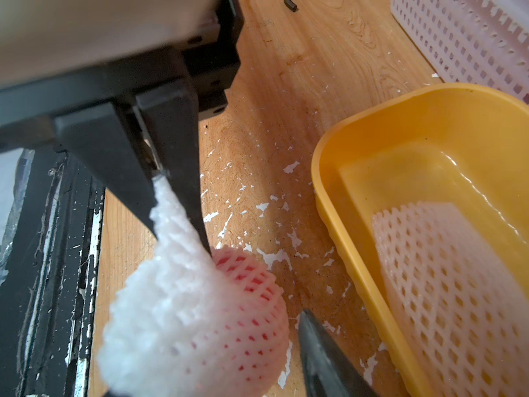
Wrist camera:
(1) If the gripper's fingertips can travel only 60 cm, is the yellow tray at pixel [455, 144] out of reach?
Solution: no
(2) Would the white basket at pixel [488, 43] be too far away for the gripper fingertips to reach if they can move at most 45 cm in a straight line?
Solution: no
